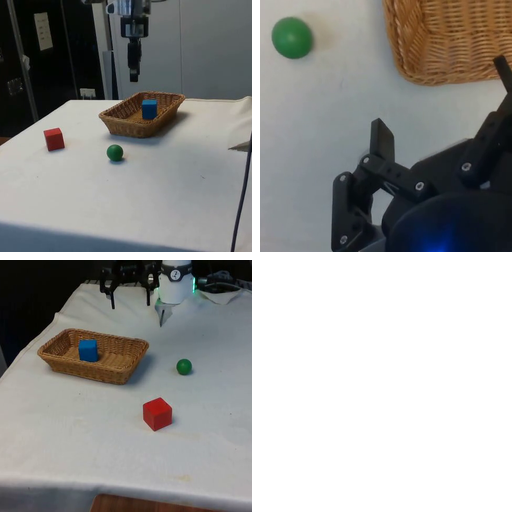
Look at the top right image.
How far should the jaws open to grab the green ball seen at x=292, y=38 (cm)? 4.3 centimetres.
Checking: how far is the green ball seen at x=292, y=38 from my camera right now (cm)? 37.5 centimetres.
